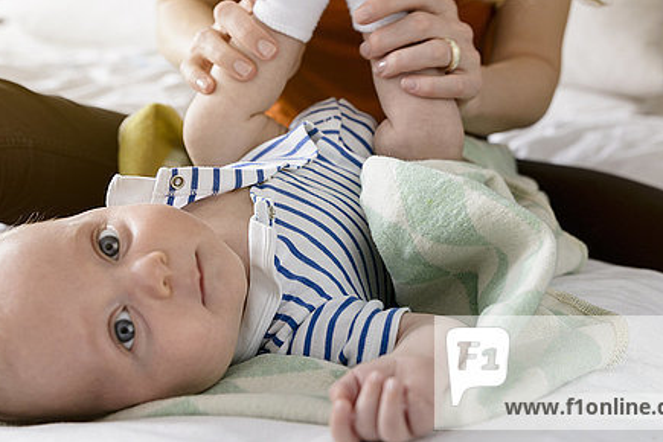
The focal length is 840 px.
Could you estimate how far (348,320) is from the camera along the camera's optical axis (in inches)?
26.2

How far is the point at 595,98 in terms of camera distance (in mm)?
2013

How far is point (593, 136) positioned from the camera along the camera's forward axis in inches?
61.7

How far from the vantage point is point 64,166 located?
0.99 metres

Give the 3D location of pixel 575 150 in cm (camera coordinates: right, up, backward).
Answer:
(44, 13, -149)

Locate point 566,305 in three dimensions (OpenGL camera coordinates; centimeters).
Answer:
(19, -7, -68)

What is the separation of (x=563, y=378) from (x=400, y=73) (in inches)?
16.7

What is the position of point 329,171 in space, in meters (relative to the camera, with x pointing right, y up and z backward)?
(0.00, 0.05, -0.87)

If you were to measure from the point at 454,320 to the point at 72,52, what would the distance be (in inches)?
73.4

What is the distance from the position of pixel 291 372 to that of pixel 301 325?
0.08 metres

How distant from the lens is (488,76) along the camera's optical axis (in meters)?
1.06

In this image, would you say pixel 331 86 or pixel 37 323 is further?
pixel 331 86

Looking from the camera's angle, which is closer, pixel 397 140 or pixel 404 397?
pixel 404 397

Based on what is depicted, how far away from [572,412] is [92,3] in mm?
2168

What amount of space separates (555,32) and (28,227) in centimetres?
84

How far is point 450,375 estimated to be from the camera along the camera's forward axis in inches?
21.2

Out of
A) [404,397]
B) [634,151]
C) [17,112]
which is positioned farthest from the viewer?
[634,151]

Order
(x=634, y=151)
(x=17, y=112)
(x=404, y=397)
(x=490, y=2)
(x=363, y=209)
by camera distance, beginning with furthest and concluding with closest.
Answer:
(x=634, y=151) > (x=490, y=2) > (x=17, y=112) > (x=363, y=209) > (x=404, y=397)

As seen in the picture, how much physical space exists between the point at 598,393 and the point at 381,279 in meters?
0.31

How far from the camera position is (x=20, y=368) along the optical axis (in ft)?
1.90

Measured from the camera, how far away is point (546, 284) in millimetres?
625

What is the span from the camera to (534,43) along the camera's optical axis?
1.19 m

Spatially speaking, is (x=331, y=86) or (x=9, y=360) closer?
(x=9, y=360)
